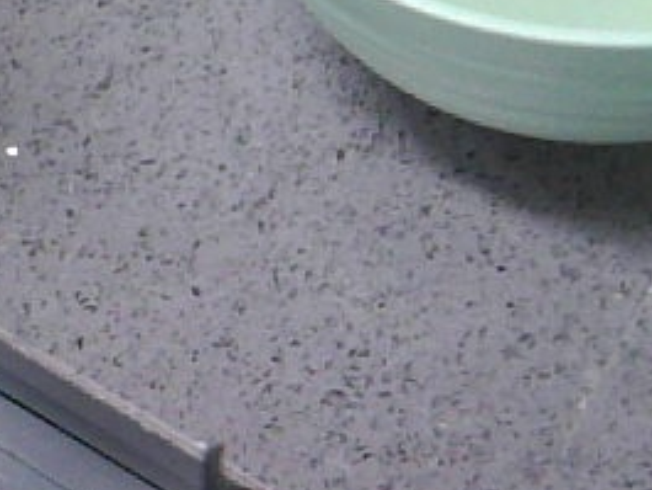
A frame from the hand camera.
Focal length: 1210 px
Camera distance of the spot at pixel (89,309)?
Looks like 12.8 in.
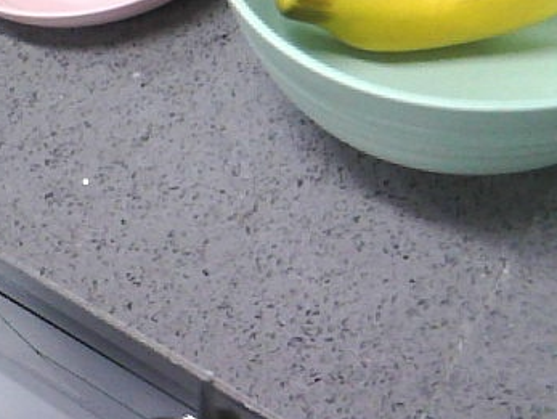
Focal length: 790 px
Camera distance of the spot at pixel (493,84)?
Looks like 13.6 in.
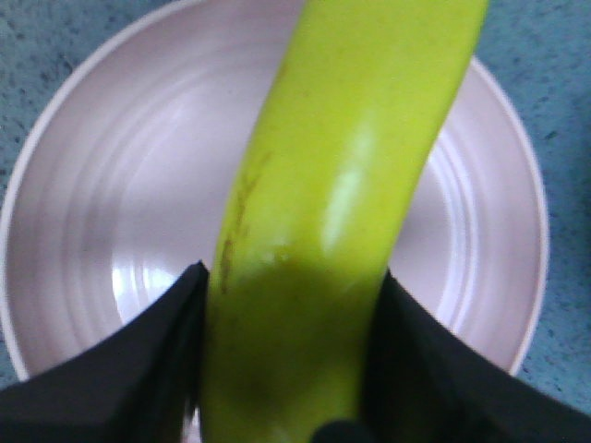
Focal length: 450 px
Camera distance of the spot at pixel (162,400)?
Looks like 3.0 in.
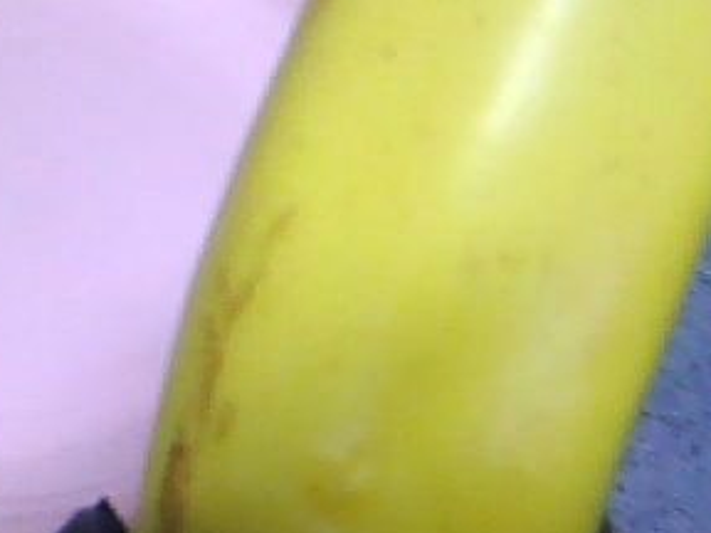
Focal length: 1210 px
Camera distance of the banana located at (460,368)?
Looks like 3.4 in.
